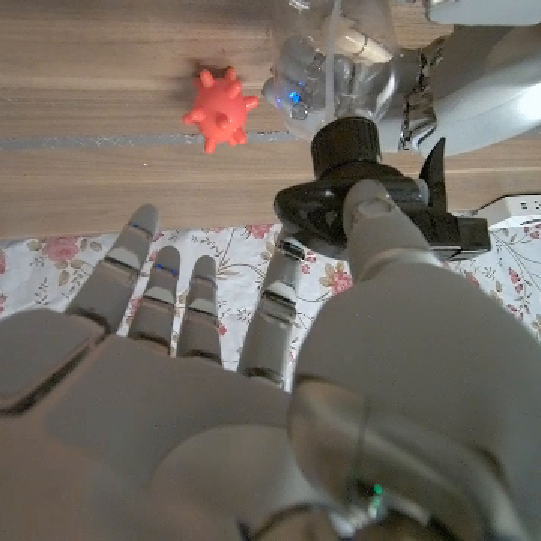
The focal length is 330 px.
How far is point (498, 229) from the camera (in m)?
0.762
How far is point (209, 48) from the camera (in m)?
0.286
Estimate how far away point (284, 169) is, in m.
0.486
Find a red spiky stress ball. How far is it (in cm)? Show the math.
Location: (218, 105)
Edges: (192, 102), (247, 116)
Apparent size = √((247 - 192)² + (116 - 102)²) = 57 px
Actual size ≈ 5.1 cm
Depth = focal length × actual size / apparent size = 330 × 5.1 / 57 = 29.5 cm
